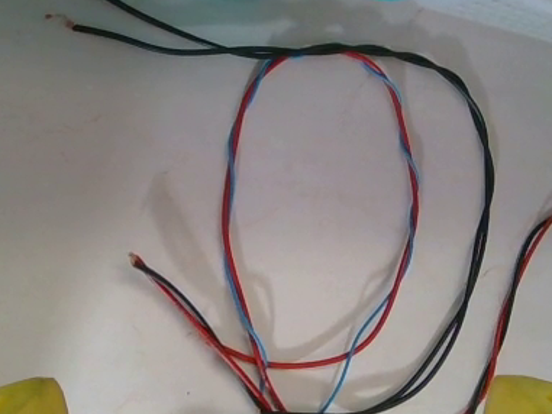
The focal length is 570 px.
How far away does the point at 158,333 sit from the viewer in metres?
0.28

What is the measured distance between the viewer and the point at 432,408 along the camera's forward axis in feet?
1.18

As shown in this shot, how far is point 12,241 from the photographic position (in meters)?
0.26

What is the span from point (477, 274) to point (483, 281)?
0.038ft

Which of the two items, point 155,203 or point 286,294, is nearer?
point 155,203

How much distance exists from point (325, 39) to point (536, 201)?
0.20 m

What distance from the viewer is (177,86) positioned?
294 millimetres

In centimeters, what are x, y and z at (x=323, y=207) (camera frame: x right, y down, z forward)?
(2.7, 0.0, 33.0)

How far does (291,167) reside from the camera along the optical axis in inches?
12.68

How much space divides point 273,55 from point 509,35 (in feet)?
0.64

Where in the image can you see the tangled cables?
[439, 212]

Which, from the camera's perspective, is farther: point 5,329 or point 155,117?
point 155,117

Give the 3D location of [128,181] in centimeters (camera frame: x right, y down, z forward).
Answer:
(-7.3, -1.3, 28.0)

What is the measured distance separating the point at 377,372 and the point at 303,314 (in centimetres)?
6.2

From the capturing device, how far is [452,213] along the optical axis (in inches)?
14.72

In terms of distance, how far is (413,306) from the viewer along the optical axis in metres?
0.36

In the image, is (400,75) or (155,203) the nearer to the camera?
(155,203)

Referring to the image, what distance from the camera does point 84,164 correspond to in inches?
10.69
